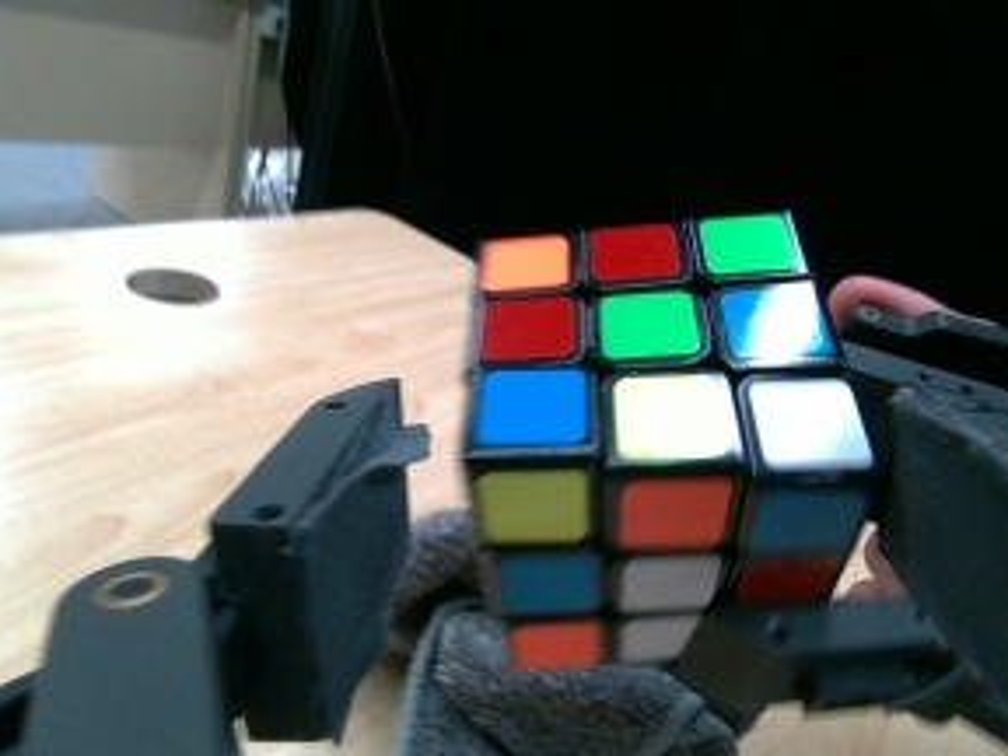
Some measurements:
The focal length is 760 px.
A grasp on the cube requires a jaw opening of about 0.058 metres.
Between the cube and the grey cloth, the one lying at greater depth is the grey cloth.
